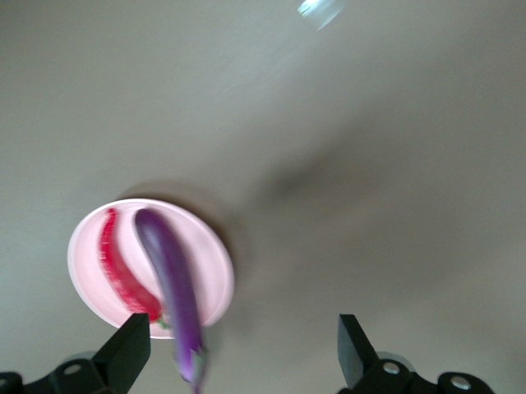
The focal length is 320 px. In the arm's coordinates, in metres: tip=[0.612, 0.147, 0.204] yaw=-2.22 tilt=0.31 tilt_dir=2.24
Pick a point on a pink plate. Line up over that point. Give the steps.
Pink plate: at (86, 255)
Spot straight below the gripper: (270, 182)
Offset right in the picture ≈ -0.233 m
Offset up in the picture ≈ -0.090 m
Picture right, in the arm's axes = (cos(yaw), sin(yaw)) = (cos(-2.22), sin(-2.22)) = (-0.605, -0.797)
Picture up, in the arm's axes = (-sin(yaw), cos(yaw)) = (0.797, -0.605)
Move = offset right × picture right + offset up × picture up = -0.233 × (-0.605, -0.797) + (-0.090) × (0.797, -0.605) = (0.069, 0.240) m
Goal = tip + move = (0.612, 0.147) + (0.069, 0.240) = (0.681, 0.387) m
Length of the move = √(0.069² + 0.240²) = 0.250 m
Lined up already (within 0.02 m)? 0.250 ≥ 0.02, so no
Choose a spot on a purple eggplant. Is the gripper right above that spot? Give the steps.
Purple eggplant: at (170, 287)
Spot straight below the gripper: (270, 182)
Offset right in the picture ≈ -0.115 m
Offset up in the picture ≈ -0.110 m
Picture right, in the arm's axes = (cos(yaw), sin(yaw)) = (cos(-2.22), sin(-2.22)) = (-0.605, -0.797)
Picture up, in the arm's axes = (-sin(yaw), cos(yaw)) = (0.797, -0.605)
Move = offset right × picture right + offset up × picture up = -0.115 × (-0.605, -0.797) + (-0.110) × (0.797, -0.605) = (-0.018, 0.158) m
Goal = tip + move = (0.612, 0.147) + (-0.018, 0.158) = (0.594, 0.305) m
Length of the move = √((-0.018)² + 0.158²) = 0.159 m
Lined up (within 0.02 m)? 0.159 ≥ 0.02, so no
